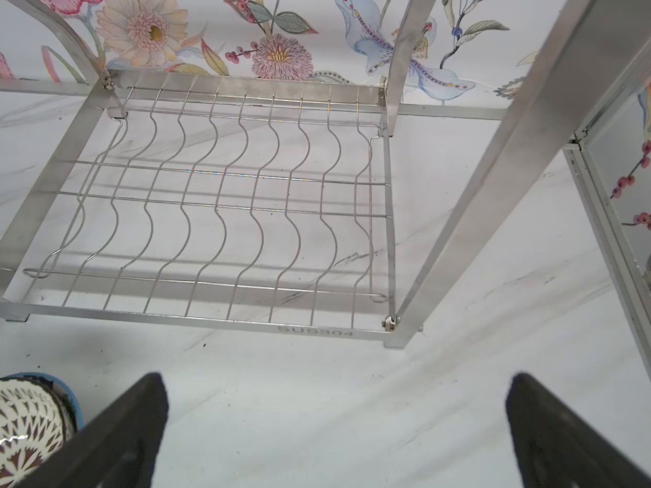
lateral correction for the white lattice bowl @ (2, 427): Left: 262 mm
Wrist camera up/down from the gripper's centerline toward the white lattice bowl @ (2, 427): Down
forward gap from the fingertips along the gripper's axis to the white lattice bowl @ (2, 427): 110 mm
